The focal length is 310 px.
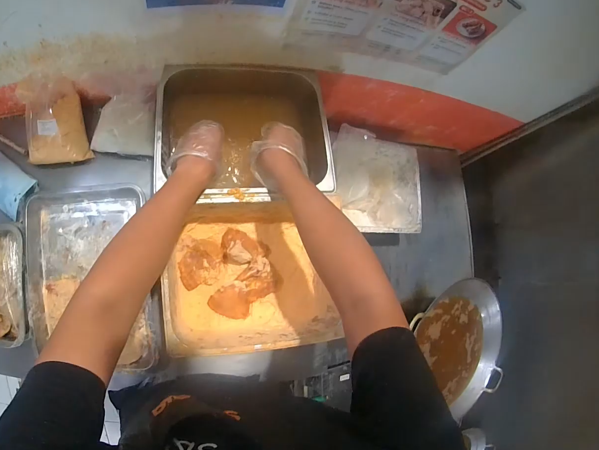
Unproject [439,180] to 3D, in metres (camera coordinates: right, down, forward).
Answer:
(0.566, -0.166, 1.114)

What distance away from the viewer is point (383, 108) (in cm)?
79.8

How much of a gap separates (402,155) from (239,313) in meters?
0.698

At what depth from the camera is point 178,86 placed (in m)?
0.521

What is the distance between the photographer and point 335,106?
757 millimetres

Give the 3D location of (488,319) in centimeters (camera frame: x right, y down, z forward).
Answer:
(66.4, 32.0, 86.5)

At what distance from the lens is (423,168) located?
1071 millimetres

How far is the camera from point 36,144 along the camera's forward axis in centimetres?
44.5

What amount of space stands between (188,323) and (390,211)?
687 millimetres

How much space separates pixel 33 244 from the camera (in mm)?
459

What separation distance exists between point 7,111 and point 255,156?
0.642 metres

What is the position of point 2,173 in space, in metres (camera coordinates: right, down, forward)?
(-0.625, -0.106, 0.410)

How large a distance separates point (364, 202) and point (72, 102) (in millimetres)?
837

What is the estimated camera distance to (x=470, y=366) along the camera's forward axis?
2.797ft

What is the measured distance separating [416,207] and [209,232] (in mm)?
638

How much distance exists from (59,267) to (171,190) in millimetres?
369

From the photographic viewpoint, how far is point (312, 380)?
0.829 meters

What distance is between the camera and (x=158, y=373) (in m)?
0.520
